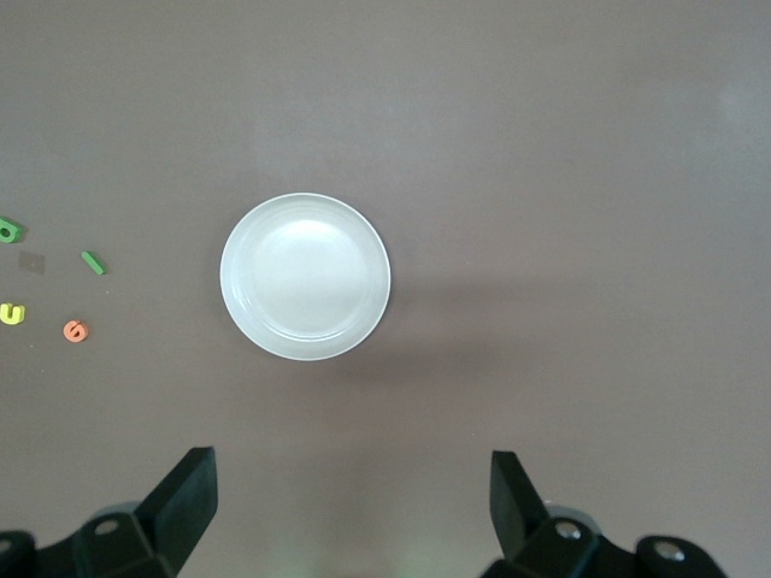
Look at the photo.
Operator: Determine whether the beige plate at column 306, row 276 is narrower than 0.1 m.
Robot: no
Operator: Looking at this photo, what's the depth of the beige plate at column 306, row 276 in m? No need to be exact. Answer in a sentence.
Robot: As far as I can tell, the beige plate at column 306, row 276 is 0.56 m from the camera.
